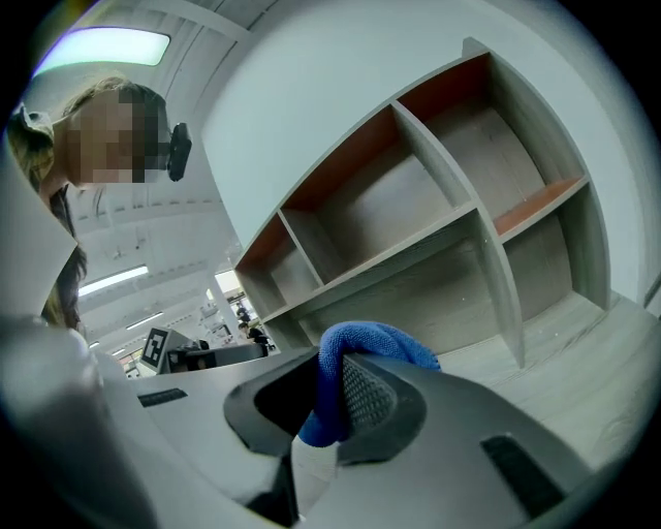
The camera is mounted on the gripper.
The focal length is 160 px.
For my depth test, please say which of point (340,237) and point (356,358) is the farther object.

Point (340,237).

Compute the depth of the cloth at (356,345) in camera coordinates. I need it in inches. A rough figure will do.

4 inches.

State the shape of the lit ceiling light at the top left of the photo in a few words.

A long rectangle with rounded corners.

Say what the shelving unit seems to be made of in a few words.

Wood or wood-look board.

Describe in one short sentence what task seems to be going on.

A gripper is holding a blue cloth by a shelf, perhaps to wipe it.

